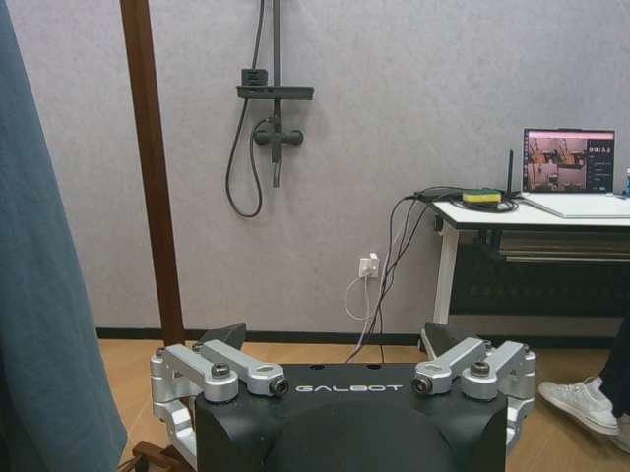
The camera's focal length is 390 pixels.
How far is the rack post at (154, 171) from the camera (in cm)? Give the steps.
Real size ≈ 4.8 cm
Opposite edges: (142, 173), (165, 170)
Size in the image = √((165 - 142)² + (173 - 170)²) = 23 px
Distance = focal length · real size / size in the image = 390 · 4.8 / 23 = 81.4 cm
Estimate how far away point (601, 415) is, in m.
1.25
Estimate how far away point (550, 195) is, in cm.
138.1
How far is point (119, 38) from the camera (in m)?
1.44
